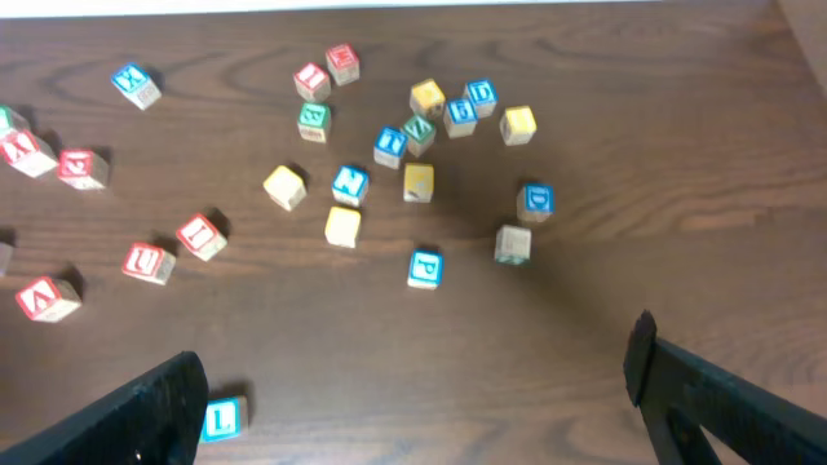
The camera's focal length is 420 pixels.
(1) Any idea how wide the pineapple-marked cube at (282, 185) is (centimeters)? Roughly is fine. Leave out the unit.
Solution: 4
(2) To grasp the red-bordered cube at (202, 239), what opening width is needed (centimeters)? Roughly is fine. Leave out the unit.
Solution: 4
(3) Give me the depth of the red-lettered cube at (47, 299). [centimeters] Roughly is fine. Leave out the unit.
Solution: 38
